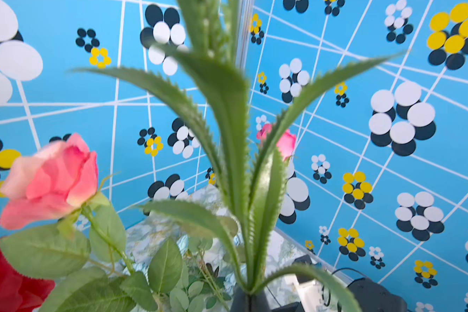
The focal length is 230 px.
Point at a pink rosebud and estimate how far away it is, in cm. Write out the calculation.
Pixel: (50, 184)
Endpoints: (33, 155), (60, 217)
Span in the image = √((60 − 33)² + (217 − 155)²) = 68 px
Physical span ≈ 4.9 cm
Distance = focal length × physical span / span in the image = 230 × 4.9 / 68 = 16.6 cm
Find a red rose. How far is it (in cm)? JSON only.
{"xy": [10, 294], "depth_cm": 21.2}
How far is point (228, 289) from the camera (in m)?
0.566
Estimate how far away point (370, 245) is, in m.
0.661
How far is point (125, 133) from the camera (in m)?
0.555
